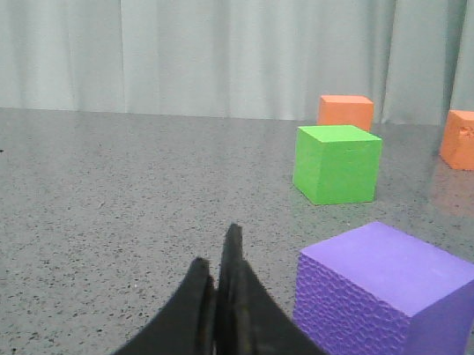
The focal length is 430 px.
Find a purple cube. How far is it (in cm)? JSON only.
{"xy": [387, 301], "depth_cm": 17.1}
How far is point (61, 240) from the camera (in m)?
0.332
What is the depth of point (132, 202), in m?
0.403
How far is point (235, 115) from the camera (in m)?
0.757
